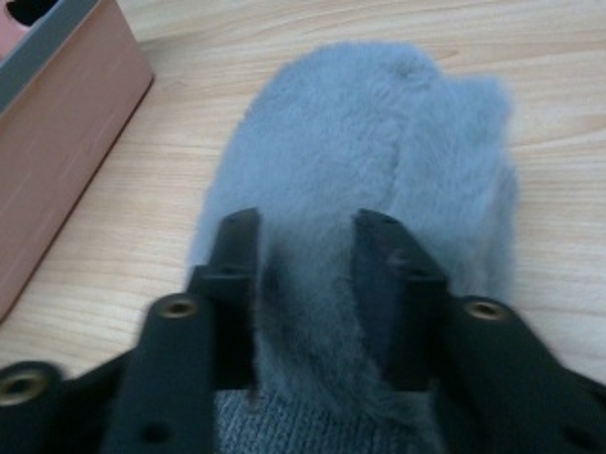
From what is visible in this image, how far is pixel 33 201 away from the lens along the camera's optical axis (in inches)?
8.95

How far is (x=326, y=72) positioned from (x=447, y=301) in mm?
113

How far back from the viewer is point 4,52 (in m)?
0.355

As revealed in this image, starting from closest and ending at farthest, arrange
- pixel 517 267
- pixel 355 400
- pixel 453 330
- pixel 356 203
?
pixel 453 330 → pixel 355 400 → pixel 356 203 → pixel 517 267

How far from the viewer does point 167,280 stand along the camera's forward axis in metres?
0.205

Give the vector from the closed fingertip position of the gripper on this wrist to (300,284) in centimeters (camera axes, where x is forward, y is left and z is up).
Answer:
(-0.9, 0.0, -0.8)

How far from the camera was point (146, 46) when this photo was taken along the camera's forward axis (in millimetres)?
370

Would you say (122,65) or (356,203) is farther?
(122,65)

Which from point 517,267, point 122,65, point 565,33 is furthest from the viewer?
point 122,65

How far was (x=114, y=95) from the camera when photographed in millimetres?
284

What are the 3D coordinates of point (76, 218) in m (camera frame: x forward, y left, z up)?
(0.251, 0.145, 0.005)

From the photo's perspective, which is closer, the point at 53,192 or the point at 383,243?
the point at 383,243

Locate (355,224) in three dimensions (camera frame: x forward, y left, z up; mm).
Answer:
(104, -13, 1)

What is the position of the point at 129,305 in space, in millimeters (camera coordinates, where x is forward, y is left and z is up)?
(201, 88, -40)

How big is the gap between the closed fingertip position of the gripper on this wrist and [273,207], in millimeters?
16

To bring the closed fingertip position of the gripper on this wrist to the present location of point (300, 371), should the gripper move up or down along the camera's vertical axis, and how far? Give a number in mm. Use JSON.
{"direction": "down", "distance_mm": 27}

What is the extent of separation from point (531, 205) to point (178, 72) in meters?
0.270

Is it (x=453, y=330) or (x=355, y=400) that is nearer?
(x=453, y=330)

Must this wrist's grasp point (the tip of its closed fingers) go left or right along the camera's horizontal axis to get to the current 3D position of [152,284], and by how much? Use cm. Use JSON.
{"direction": "left", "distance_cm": 7.6}

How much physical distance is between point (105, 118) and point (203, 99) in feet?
0.231

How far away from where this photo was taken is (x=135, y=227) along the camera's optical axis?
0.233 metres

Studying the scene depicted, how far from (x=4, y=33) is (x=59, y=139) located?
0.194 m

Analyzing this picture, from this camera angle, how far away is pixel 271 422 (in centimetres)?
9.1

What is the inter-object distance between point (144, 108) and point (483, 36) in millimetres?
236

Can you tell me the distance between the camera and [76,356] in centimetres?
19.1

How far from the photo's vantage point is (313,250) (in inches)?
4.28

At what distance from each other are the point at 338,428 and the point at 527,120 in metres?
0.182
